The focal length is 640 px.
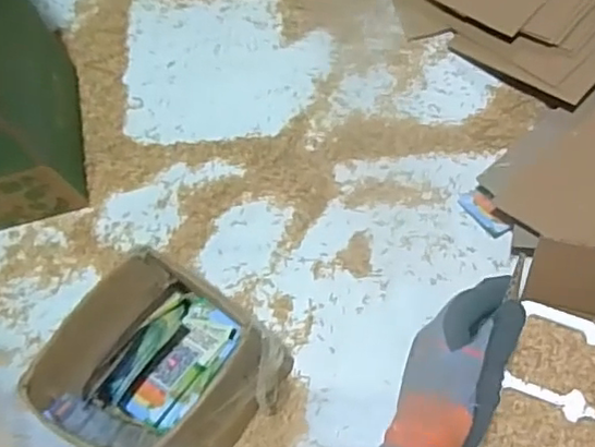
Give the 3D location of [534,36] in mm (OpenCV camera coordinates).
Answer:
(260, -205, 671)

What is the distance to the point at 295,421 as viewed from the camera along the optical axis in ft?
1.885

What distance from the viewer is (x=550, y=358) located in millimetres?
441

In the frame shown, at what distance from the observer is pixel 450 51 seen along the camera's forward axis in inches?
28.74

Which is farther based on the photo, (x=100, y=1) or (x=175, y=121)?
(x=100, y=1)

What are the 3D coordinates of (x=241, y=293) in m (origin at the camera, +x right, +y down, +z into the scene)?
(-0.048, 0.069, 0.647)

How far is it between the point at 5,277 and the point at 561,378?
54.4cm

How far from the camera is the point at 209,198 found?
2.301ft

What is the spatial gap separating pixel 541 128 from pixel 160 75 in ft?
1.425

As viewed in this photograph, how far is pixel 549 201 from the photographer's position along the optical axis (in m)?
0.586

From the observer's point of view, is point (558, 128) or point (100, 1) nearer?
point (558, 128)

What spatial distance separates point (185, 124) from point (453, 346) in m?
0.470

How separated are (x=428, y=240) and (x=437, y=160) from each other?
9.5cm

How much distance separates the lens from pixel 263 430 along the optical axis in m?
0.570

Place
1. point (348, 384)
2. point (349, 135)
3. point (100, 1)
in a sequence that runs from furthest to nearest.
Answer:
point (100, 1) > point (349, 135) > point (348, 384)

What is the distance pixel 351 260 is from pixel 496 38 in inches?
11.96

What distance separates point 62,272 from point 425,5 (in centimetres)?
48.9

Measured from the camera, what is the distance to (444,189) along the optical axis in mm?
655

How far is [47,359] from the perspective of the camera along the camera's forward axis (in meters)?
0.530

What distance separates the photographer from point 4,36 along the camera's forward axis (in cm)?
62.8

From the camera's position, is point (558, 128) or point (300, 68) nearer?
point (558, 128)

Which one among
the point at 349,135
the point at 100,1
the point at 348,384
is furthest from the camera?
the point at 100,1

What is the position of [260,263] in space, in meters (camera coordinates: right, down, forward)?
(-0.030, 0.040, 0.657)
